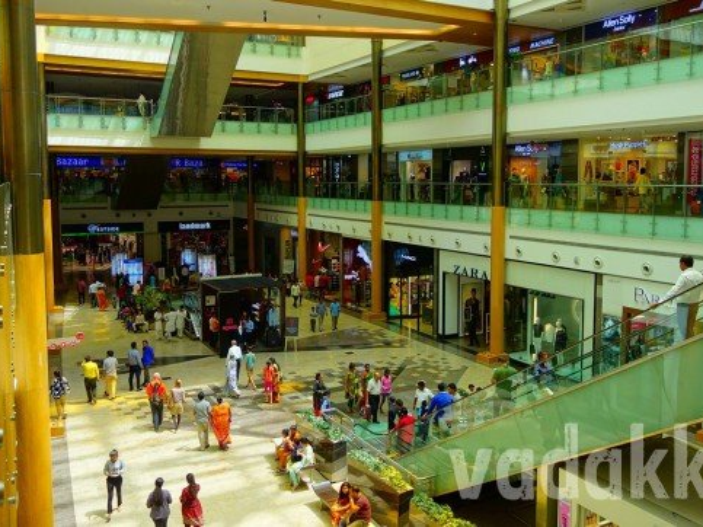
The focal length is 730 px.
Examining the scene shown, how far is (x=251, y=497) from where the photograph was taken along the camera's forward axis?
12.2 m

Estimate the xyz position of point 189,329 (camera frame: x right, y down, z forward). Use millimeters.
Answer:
(-5423, 2227, 24852)

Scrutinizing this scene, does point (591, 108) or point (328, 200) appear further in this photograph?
point (328, 200)

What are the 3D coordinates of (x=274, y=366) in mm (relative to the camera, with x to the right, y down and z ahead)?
(-1813, 2418, 17339)

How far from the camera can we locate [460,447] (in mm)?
11533

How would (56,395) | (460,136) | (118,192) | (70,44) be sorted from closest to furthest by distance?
(56,395) < (460,136) < (70,44) < (118,192)

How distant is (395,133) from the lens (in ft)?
82.2

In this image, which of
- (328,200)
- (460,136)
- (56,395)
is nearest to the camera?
(56,395)

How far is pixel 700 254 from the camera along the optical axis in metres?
13.8

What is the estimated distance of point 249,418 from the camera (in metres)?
16.4

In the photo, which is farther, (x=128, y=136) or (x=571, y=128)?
(x=128, y=136)

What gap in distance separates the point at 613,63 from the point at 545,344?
25.0 ft

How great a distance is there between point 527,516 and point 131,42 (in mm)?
22574

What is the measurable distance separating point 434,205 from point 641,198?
8.68 m

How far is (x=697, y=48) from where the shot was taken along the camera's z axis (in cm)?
1373

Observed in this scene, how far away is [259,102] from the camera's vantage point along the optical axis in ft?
134

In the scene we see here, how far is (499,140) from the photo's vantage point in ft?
62.8

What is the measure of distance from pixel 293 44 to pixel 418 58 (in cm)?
739

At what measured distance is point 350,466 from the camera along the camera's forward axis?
1255cm

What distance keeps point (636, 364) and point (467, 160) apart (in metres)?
18.3

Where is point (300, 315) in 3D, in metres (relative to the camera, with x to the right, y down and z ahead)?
(-1.96, 2.00, 28.42)

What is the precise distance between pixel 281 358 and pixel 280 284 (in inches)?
95.0

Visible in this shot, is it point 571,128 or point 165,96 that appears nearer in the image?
point 571,128
